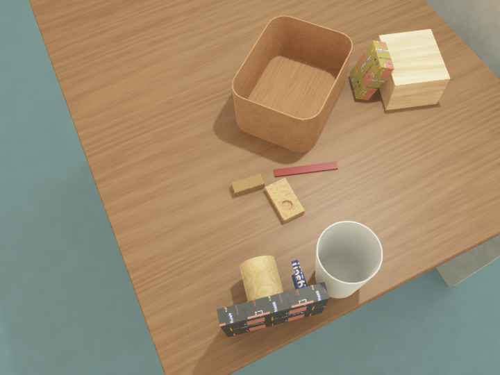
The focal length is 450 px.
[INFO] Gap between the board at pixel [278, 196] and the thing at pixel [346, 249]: 0.078 m
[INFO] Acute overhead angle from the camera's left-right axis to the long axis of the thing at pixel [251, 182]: 18 degrees
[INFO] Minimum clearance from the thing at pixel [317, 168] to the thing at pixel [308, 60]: 0.028 m
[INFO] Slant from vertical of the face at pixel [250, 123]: 0 degrees
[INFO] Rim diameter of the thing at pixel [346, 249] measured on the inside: 0.080 m
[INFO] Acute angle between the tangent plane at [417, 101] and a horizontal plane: 90 degrees
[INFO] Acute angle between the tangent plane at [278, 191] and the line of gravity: 90 degrees
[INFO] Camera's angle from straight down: 26 degrees
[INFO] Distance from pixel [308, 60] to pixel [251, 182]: 0.279 m
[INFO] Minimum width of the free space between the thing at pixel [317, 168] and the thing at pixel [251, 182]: 0.023 m
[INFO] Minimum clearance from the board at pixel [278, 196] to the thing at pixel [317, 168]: 0.008 m
